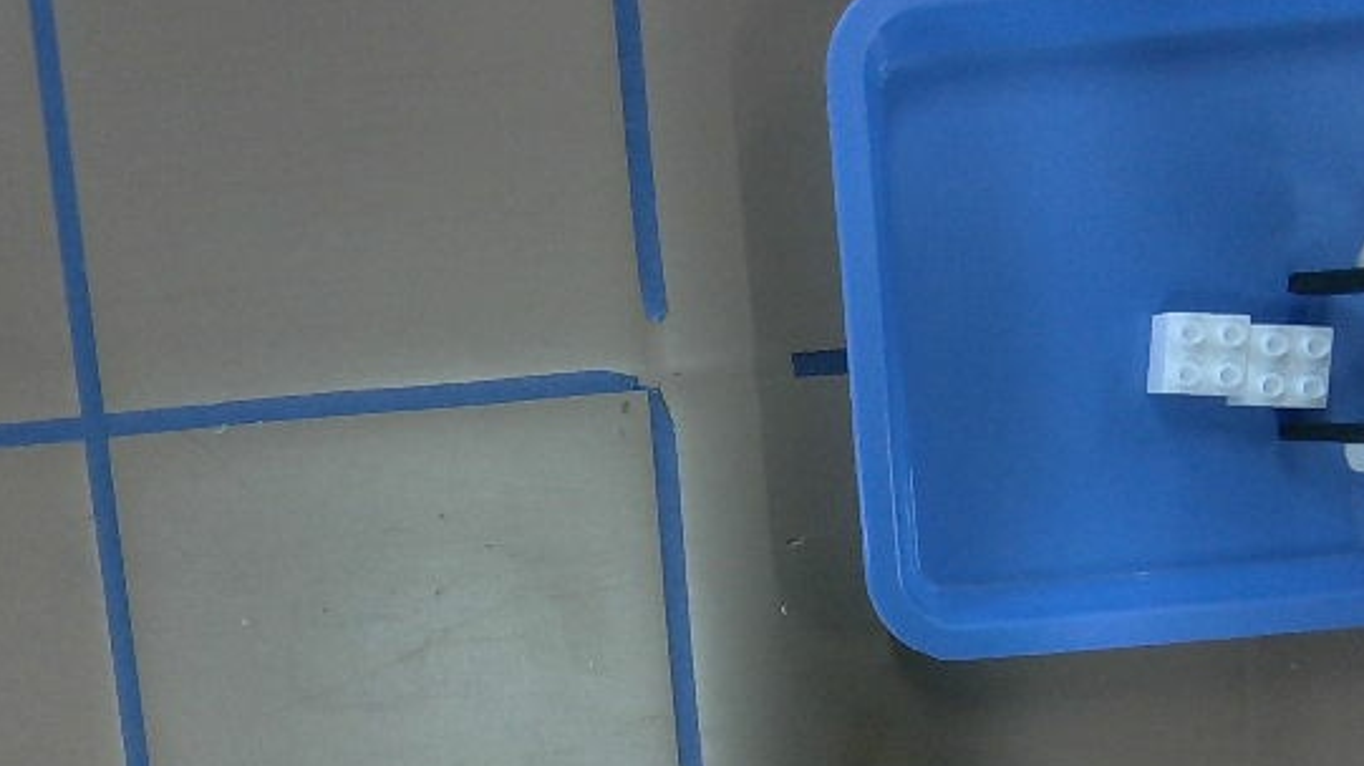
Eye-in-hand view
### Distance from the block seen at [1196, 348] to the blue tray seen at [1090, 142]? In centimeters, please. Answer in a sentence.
Taking depth into account, the blue tray seen at [1090, 142] and the block seen at [1196, 348] are 9.5 cm apart.

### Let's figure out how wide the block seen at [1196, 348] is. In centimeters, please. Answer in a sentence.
Width-wise, the block seen at [1196, 348] comes in at 3.6 cm.

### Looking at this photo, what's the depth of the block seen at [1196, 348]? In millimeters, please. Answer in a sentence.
The block seen at [1196, 348] lies at roughly 462 mm from the camera.

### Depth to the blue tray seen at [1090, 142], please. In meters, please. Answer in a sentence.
The blue tray seen at [1090, 142] lies at roughly 0.474 m from the camera.

